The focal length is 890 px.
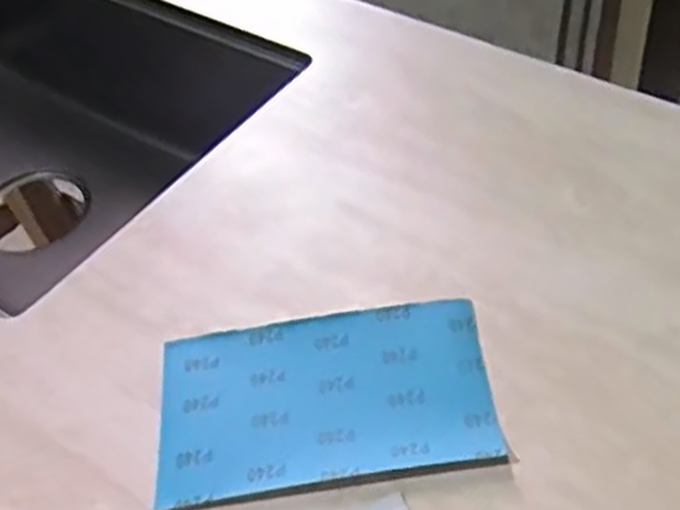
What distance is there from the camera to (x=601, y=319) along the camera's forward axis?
0.638 meters

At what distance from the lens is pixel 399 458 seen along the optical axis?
0.581 m

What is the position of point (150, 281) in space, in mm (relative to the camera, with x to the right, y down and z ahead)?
(-153, 22, 734)

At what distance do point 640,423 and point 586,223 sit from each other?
0.180m

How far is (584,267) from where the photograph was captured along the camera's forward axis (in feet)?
2.182

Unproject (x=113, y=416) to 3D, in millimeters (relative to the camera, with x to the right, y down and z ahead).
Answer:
(-159, 114, 639)

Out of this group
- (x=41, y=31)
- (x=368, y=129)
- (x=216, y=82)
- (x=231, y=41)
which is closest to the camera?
(x=368, y=129)

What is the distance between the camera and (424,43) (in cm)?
88.7

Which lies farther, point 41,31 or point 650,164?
point 41,31

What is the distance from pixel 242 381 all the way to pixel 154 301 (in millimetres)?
120

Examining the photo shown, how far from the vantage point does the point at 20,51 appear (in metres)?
1.439

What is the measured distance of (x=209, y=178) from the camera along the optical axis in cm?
79.7

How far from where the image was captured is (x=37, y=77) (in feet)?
4.896

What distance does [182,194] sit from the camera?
0.788 metres

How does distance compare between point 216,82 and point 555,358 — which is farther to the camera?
point 216,82

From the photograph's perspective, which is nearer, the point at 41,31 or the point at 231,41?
the point at 231,41

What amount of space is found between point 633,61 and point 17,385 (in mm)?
1451

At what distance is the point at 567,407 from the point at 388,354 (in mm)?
132

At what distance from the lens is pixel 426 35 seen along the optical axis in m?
0.899

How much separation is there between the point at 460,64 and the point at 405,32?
0.092 meters

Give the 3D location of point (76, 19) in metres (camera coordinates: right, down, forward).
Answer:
(-0.412, -0.370, 1.439)

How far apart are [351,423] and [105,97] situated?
112.9cm

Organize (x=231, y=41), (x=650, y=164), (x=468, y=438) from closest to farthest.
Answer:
(x=468, y=438)
(x=650, y=164)
(x=231, y=41)
